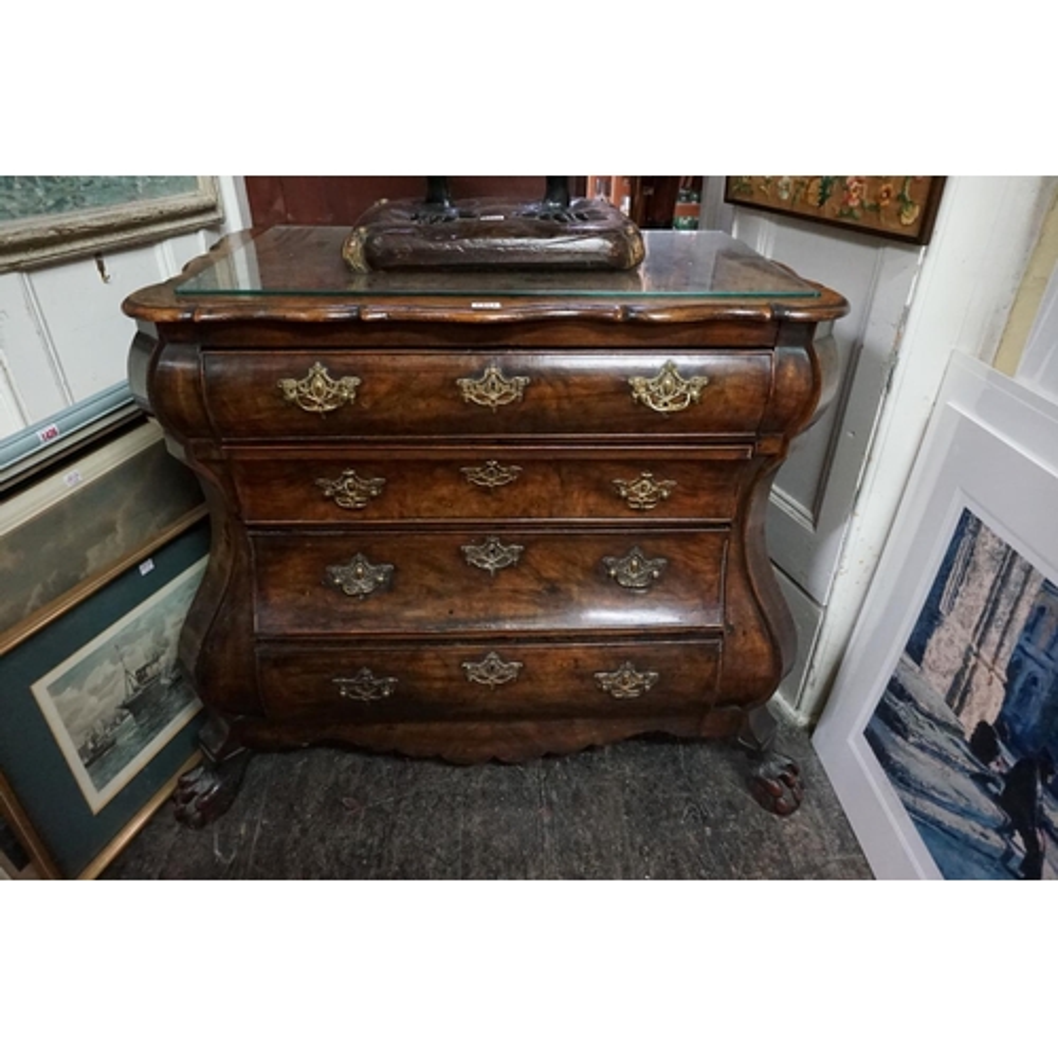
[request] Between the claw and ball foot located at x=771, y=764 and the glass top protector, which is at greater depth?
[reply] claw and ball foot
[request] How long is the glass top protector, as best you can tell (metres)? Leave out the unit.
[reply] 0.803
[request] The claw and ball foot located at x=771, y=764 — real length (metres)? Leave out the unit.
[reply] 0.176
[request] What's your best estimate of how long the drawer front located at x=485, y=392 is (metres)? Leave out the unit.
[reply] 0.688
